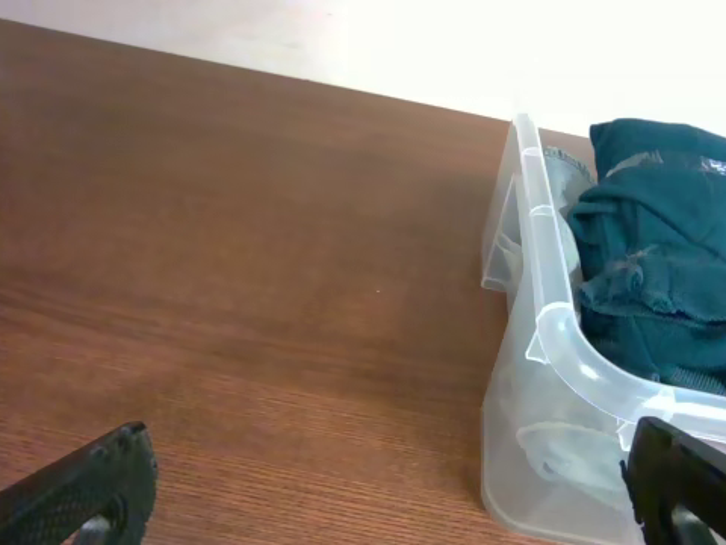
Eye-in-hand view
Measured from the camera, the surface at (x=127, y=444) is 89mm away.
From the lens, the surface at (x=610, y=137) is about 301mm away.
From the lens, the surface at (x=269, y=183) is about 421mm away.
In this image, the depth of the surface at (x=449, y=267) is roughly 365mm.
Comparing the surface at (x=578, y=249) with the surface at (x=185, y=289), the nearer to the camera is the surface at (x=578, y=249).
